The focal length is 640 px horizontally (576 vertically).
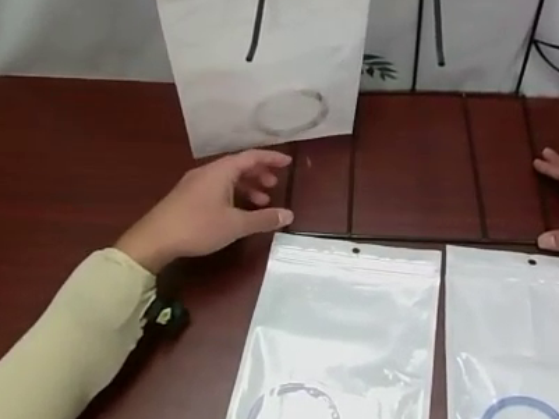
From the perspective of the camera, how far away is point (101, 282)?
0.491 meters

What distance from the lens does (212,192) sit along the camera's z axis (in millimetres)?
547

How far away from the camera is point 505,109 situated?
704 mm

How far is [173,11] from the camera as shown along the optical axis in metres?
0.457

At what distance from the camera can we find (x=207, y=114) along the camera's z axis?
1.874ft

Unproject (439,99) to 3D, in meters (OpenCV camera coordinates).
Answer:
(0.185, -0.141, 0.721)

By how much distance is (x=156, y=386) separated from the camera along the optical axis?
1.814 ft

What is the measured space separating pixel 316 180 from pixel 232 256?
12.7cm

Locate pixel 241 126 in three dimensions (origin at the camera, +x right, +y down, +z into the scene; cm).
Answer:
(-3.5, -8.7, 59.8)

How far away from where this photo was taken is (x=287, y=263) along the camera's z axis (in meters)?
0.607

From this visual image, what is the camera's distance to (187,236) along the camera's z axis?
1.700 ft

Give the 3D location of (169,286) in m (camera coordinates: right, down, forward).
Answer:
(-0.099, 0.076, 0.602)

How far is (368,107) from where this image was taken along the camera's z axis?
0.729m
